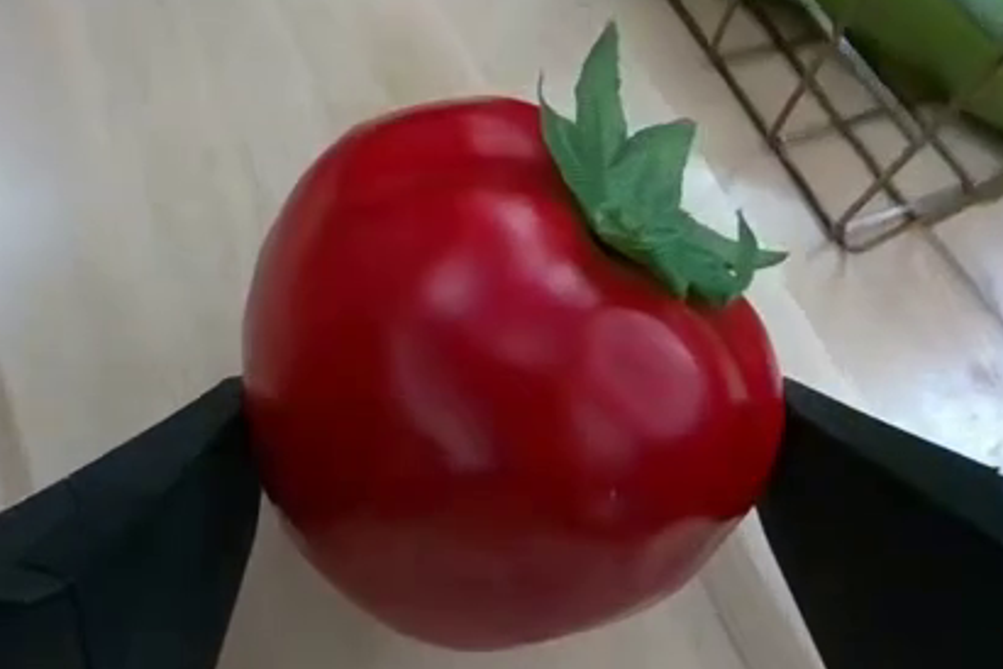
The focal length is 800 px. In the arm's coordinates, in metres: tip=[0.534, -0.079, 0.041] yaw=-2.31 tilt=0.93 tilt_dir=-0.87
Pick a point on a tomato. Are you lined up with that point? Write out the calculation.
Tomato: at (516, 411)
Going straight down, the gripper lands at: (524, 419)
Error right in the picture ~ -0.009 m
Error up in the picture ~ -0.012 m
Picture right, in the arm's axes = (cos(yaw), sin(yaw)) = (cos(-2.31), sin(-2.31)) = (-0.674, -0.739)
Picture up, in the arm's axes = (-sin(yaw), cos(yaw)) = (0.739, -0.674)
Move = error right * picture right + error up * picture up = -0.009 * (-0.674, -0.739) + (-0.012) * (0.739, -0.674) = (-0.003, 0.015) m
New position = tip + move = (0.534, -0.079) + (-0.003, 0.015) = (0.531, -0.064) m
Length of the move = sqrt((-0.003)**2 + 0.015**2) = 0.015 m
Lined up (within 0.02 m)? 0.015 < 0.02, so yes
